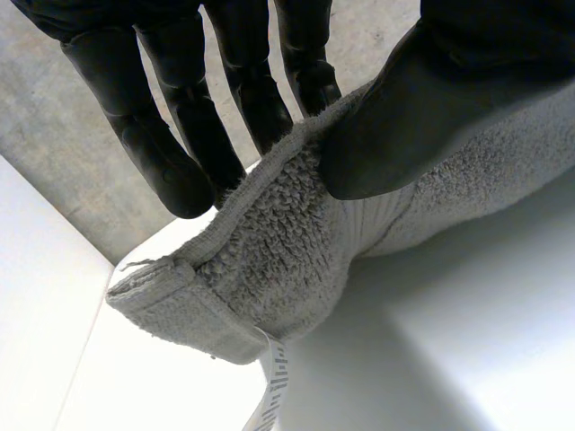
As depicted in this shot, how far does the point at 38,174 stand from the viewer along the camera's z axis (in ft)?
2.239

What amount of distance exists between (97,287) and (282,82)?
0.560 m

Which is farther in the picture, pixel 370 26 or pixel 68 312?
pixel 370 26

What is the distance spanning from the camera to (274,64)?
0.742 metres

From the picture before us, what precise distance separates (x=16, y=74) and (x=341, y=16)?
0.641m

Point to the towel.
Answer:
(270, 252)

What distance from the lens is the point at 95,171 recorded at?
710mm

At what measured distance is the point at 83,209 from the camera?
28.54 inches

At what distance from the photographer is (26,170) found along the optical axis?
0.674 meters

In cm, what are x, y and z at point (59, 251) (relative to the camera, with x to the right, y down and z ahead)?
(-41.2, 6.0, 63.0)

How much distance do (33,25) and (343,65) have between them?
597 mm

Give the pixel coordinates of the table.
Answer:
(449,341)

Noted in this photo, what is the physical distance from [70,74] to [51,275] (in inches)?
14.51

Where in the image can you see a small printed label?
[277,387]

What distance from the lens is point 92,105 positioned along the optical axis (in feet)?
2.211

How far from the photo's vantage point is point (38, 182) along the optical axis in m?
0.686

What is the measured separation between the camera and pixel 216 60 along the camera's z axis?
71.1cm

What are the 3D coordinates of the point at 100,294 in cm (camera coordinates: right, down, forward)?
(-35.3, 14.2, 65.7)

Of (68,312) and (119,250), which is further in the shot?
(119,250)
